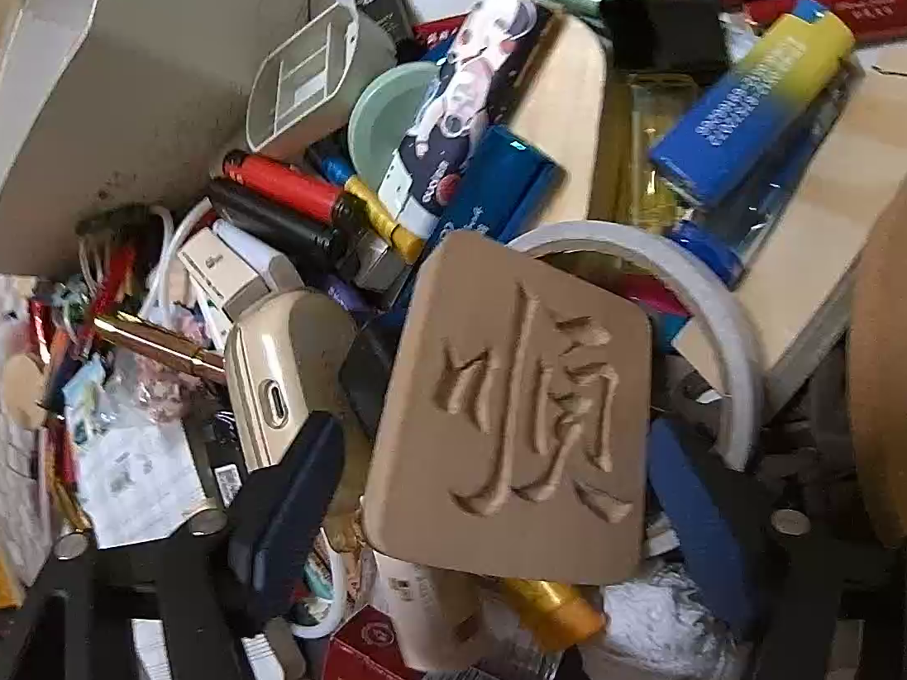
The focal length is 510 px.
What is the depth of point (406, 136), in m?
0.148
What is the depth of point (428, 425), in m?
0.101
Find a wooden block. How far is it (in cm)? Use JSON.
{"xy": [866, 198], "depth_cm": 10.3}
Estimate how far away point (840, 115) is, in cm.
11.8
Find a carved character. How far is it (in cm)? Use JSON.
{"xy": [519, 413], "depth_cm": 10.9}
